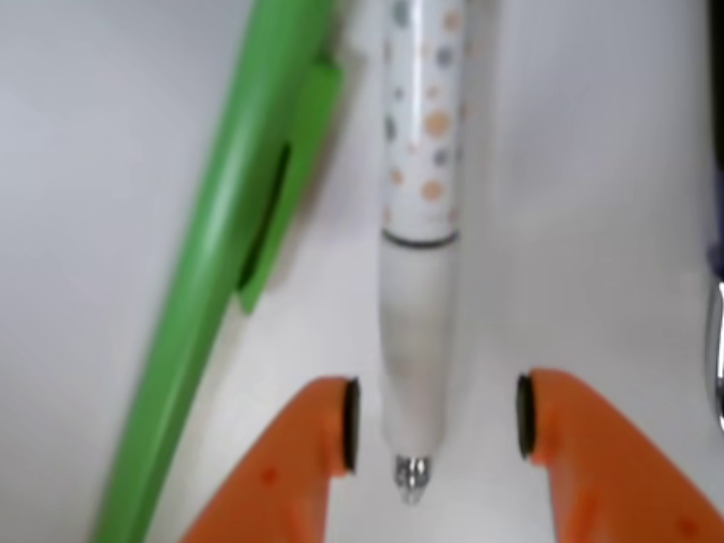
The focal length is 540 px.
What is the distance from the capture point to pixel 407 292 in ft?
0.25

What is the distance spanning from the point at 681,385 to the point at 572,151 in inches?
2.44

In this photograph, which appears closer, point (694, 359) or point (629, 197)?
point (629, 197)

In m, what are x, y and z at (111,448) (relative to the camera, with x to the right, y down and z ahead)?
(-0.039, 0.028, 0.092)

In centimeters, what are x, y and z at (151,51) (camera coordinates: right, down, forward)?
(-2.4, -2.5, 6.3)

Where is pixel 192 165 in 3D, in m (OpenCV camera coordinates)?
(-0.021, -0.013, 0.070)

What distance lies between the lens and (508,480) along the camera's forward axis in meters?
0.11

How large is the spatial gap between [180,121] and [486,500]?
0.10 metres

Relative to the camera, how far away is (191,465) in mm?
96

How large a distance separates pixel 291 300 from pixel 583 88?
5.2 cm

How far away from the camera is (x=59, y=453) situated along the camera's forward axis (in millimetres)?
91

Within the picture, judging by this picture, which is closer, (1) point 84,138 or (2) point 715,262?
(1) point 84,138

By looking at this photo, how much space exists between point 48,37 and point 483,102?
5.1cm

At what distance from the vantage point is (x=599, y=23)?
2.65 inches

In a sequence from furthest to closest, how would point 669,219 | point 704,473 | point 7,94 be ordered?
point 704,473 > point 669,219 > point 7,94

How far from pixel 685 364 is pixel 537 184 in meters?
0.06

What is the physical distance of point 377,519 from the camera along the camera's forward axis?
112mm

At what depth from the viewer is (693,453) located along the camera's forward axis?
119 mm

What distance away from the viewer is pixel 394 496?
0.11 m

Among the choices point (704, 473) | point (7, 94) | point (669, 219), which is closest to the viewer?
point (7, 94)

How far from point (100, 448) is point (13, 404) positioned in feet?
0.05

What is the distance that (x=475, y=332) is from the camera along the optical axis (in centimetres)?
9.1
